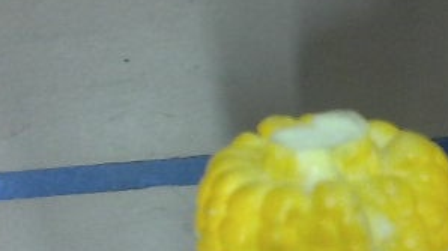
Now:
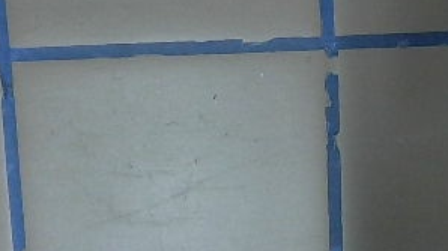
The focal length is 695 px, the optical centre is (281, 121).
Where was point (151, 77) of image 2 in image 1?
hidden
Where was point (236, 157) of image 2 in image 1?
out of view
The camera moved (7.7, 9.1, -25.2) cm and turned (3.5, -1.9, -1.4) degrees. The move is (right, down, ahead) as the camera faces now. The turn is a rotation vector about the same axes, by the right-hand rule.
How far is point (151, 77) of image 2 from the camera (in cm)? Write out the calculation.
Match in image 1: hidden, so can't triangulate
Depth by eye ≈ 51.0 cm
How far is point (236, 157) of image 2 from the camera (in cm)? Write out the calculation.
Match in image 1: out of view, so can't triangulate
Depth by eye ≈ 51.6 cm
